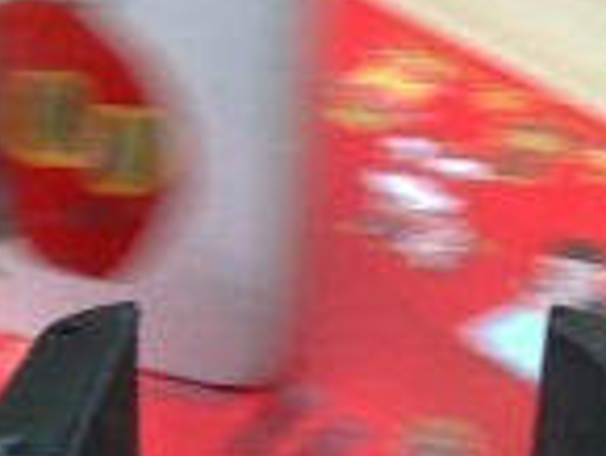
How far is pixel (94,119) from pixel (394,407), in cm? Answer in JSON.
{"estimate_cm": 6.0}

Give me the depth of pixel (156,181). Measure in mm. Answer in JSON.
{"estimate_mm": 120}

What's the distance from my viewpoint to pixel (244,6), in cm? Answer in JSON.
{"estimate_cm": 10.4}

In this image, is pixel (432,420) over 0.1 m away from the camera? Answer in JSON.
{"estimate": true}

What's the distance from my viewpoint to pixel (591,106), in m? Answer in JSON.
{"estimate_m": 0.197}

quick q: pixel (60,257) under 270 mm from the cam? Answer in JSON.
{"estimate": true}

